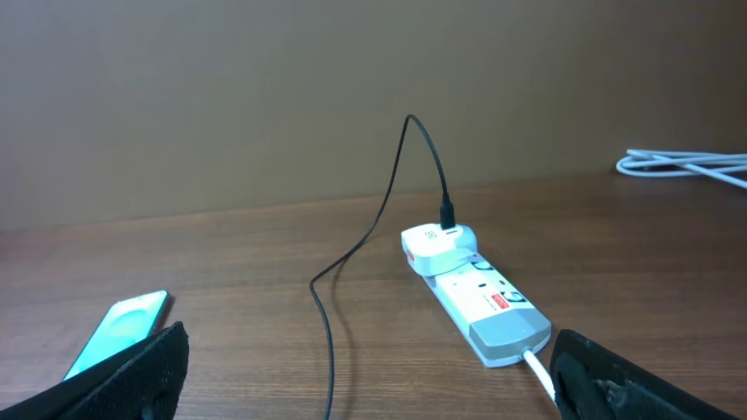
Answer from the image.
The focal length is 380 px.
depth reading for the phone:
404 mm
the phone lateral position vs fingertips:
left 261 mm
